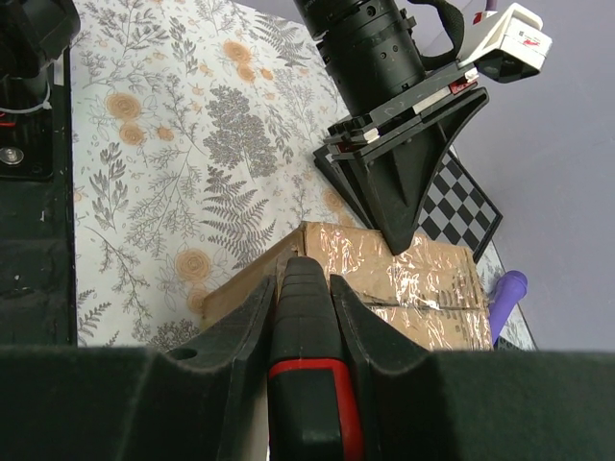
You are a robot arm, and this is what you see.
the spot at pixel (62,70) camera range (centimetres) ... 43.5
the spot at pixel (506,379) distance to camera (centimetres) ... 3.2
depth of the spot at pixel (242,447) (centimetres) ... 7.2
